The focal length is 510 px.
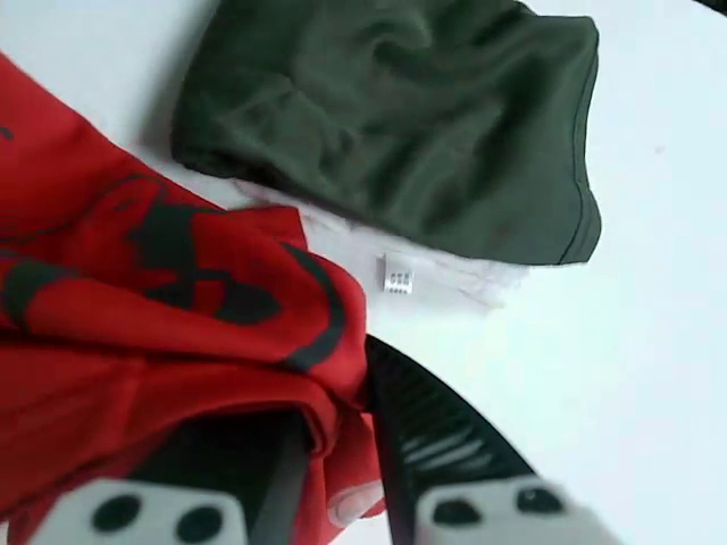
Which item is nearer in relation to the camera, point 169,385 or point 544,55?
point 169,385

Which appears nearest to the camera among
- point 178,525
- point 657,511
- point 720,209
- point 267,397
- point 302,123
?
point 178,525

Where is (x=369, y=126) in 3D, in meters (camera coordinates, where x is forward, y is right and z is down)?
(0.209, 0.005, -0.056)

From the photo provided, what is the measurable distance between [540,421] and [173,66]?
23.5cm

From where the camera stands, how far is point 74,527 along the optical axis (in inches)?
2.63

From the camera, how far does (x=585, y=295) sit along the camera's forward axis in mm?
274

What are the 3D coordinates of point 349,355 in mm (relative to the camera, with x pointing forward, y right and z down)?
(119, -2, 21)

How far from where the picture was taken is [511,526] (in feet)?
0.23

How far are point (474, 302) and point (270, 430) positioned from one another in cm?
17.0

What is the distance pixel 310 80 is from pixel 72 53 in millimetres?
103

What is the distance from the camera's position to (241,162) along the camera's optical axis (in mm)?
187

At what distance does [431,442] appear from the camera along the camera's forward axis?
93 millimetres

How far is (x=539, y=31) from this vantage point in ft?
0.75

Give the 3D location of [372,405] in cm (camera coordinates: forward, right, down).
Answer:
(11.7, 0.3, 3.2)

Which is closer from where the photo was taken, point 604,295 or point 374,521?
point 374,521

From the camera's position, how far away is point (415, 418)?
3.95 inches

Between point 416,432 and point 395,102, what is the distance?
0.514 ft

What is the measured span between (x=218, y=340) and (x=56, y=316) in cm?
3.3

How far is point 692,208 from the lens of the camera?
31.7 centimetres

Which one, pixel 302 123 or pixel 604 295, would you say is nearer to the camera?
pixel 302 123

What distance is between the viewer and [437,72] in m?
0.22

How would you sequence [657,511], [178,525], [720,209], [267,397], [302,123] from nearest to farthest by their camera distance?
[178,525], [267,397], [302,123], [657,511], [720,209]

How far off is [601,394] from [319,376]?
205 mm
